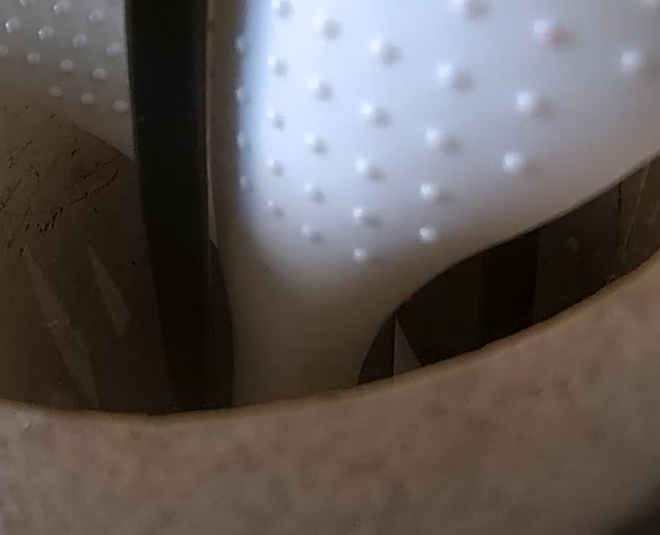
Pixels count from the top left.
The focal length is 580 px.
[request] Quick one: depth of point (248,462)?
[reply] around 4 cm
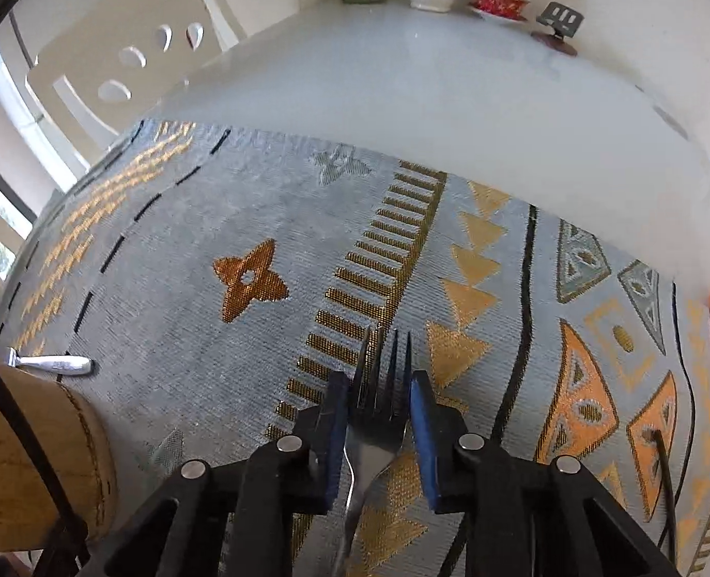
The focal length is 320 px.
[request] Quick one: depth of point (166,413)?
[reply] around 12 cm
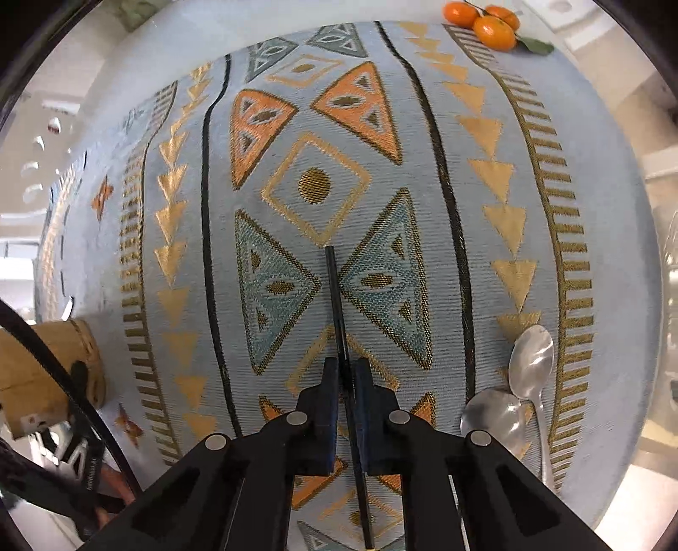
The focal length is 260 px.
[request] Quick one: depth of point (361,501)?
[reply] around 12 cm
